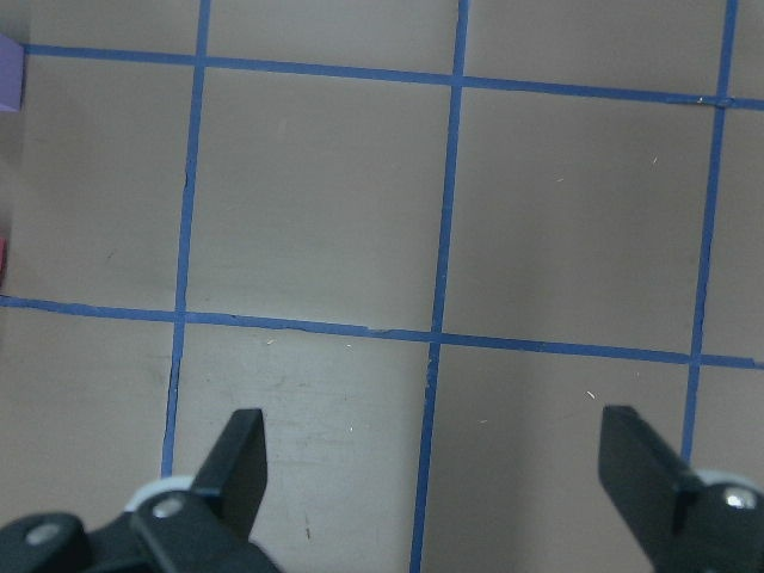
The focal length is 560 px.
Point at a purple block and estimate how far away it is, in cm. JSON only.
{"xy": [12, 53], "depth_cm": 50.1}
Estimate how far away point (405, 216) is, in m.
0.516
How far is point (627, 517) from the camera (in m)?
0.127
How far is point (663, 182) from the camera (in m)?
0.512
